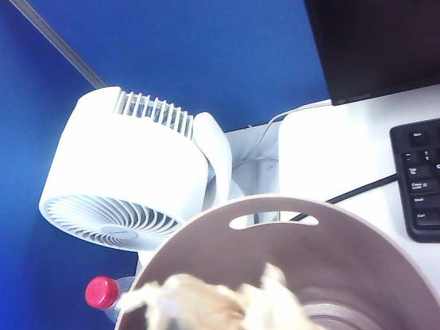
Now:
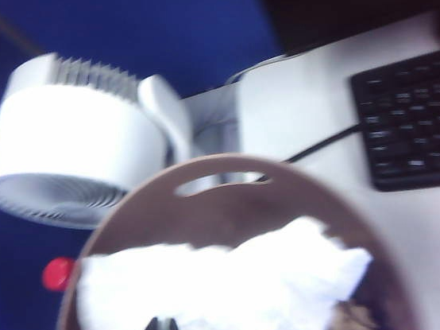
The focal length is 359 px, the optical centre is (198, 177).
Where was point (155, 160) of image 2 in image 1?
[201, 191]
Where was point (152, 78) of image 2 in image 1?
[203, 115]
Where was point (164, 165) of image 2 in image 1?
[206, 197]
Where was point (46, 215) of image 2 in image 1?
[90, 233]
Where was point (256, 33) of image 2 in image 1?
[302, 78]
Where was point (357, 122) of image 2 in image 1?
[396, 172]
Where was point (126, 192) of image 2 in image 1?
[171, 219]
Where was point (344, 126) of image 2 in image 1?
[384, 175]
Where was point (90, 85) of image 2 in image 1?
[149, 118]
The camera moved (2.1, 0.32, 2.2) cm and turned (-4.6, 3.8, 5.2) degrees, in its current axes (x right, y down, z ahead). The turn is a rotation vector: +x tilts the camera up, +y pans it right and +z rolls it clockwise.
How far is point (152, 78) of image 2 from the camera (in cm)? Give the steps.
Match in image 1: (203, 115)
Lens distortion: small
Corrected for the turn = (203, 115) rotated by (4.6, -3.8, -5.2) degrees = (172, 86)
Disparity in x = 172 − 152 = 20 px
Pixels from centre = 172 − 198 = -26 px
Depth = (focal length × move right − pixels from centre × move ahead) / disparity = (359 × 2.1 − (-26) × 2.2) / 20 = (753.9 − (-57.2)) / 20 = 811.1 / 20 = 40.6 cm
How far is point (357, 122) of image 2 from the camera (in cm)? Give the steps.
Match in image 1: (396, 172)
Lens distortion: small
Corrected for the turn = (396, 172) rotated by (4.6, -3.8, -5.2) degrees = (365, 127)
Disparity in x = 365 − 357 = 8 px, too small to triangulate
Depth ≈ 43.2 cm
